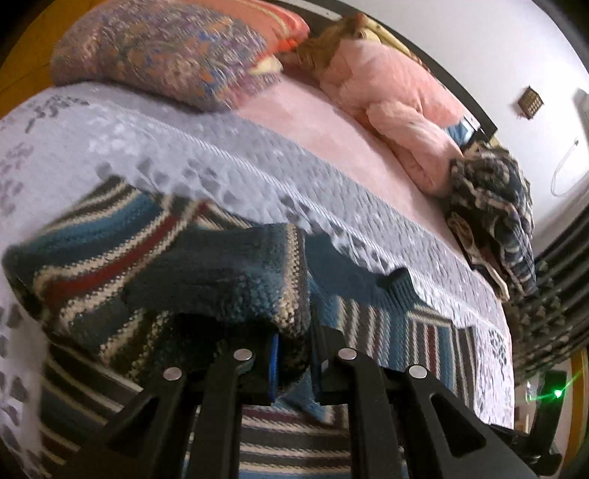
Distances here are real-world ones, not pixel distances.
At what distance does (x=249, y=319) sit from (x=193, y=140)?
303 millimetres

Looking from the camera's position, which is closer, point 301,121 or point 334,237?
point 334,237

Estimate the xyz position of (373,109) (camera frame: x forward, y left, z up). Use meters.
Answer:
(0.660, -0.266, 0.444)

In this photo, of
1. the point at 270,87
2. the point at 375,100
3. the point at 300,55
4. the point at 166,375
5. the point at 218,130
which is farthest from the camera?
the point at 300,55

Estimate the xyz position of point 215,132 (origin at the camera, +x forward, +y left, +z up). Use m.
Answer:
(0.330, 0.128, 0.175)

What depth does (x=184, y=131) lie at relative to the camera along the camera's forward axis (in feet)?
0.985

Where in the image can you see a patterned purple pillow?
[162,51]

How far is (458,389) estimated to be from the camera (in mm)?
217

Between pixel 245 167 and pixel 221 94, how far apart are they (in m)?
0.137

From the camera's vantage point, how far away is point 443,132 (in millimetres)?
616

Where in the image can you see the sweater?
(233, 280)

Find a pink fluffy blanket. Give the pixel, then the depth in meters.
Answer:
[399, 100], 0.645 meters

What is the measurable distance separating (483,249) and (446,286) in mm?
261

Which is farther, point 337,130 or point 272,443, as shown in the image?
point 337,130

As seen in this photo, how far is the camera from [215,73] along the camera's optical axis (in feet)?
0.894

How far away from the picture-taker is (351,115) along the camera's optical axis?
77.4 centimetres

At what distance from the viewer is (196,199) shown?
0.242 meters

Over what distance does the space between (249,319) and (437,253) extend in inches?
18.95

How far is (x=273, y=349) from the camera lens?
7.8cm

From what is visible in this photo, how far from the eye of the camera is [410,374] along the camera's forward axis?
5.9 cm
